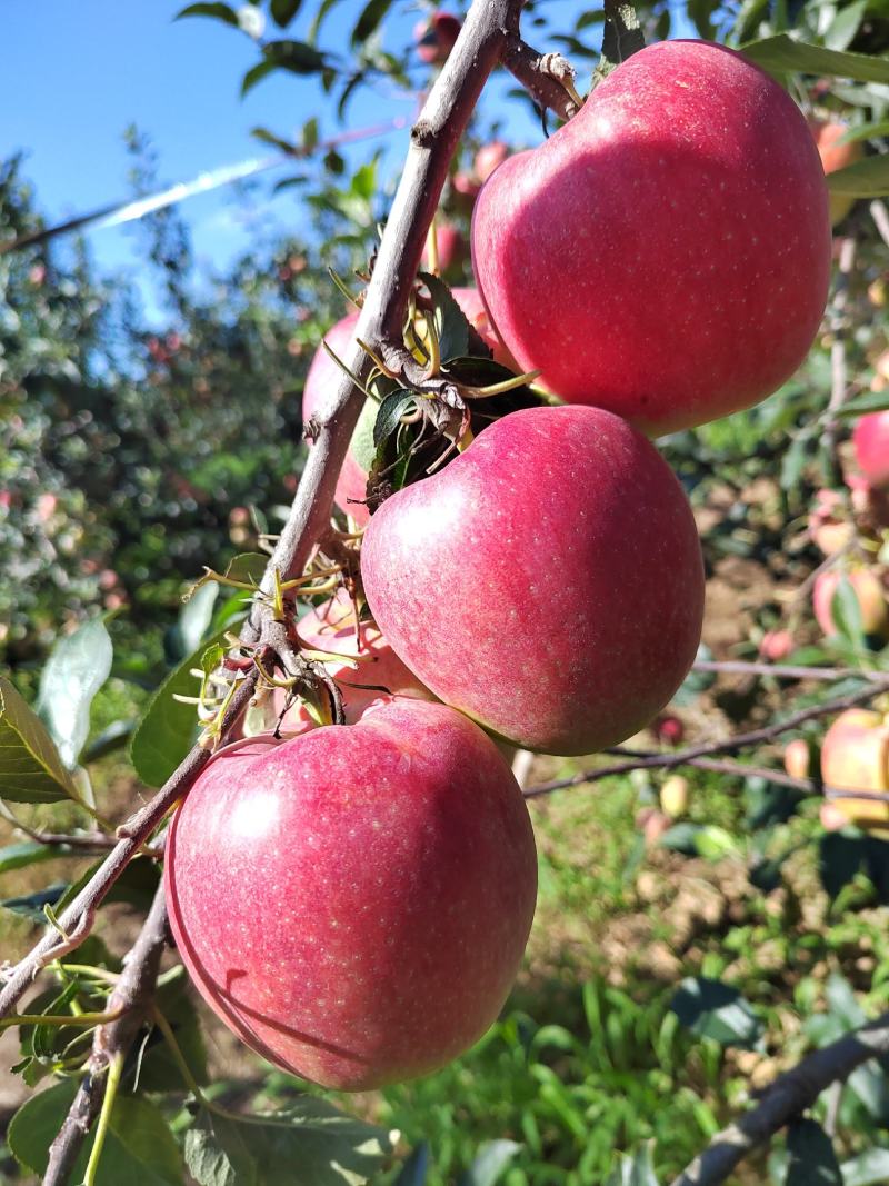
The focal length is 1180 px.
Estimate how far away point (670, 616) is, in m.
0.239
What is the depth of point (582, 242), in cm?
24.2
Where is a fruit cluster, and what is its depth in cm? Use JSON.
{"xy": [508, 576], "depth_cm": 22.8}
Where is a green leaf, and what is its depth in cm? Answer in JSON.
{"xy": [169, 721], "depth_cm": 28.2}
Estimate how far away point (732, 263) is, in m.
0.241
